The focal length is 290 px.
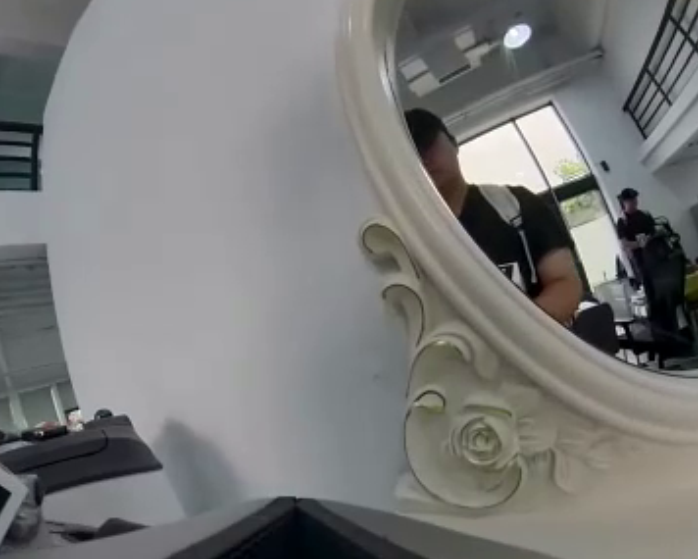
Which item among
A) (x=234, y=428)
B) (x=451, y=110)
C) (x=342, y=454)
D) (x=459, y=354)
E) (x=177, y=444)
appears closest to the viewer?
(x=459, y=354)

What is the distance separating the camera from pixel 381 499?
0.33 meters

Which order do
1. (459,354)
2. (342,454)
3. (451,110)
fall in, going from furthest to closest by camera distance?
1. (342,454)
2. (451,110)
3. (459,354)

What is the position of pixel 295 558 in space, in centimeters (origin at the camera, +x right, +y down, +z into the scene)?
(-1.5, 9.5, 7.3)

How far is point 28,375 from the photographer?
304.7 centimetres

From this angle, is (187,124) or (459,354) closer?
(459,354)

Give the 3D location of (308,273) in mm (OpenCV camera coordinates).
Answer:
(-51, -8, 388)

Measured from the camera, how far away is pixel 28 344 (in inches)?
106.21

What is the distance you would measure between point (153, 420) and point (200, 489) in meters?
0.24

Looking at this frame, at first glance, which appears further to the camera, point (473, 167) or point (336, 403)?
point (336, 403)

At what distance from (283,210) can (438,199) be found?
0.691ft

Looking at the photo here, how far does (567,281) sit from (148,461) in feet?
1.97

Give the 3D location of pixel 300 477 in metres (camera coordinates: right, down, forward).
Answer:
(-0.068, 0.306, 0.390)

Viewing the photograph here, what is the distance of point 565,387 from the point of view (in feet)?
0.70

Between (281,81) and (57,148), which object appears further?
(57,148)

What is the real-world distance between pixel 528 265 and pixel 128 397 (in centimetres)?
102.2

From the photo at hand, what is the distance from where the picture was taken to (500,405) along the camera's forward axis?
0.24m

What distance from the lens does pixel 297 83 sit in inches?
15.10

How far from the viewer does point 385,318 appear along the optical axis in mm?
339

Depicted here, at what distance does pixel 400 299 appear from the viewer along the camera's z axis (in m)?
0.30

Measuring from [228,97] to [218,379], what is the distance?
0.49 metres

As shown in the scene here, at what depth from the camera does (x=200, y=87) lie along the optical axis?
481 mm

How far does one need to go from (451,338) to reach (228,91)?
49.4 centimetres
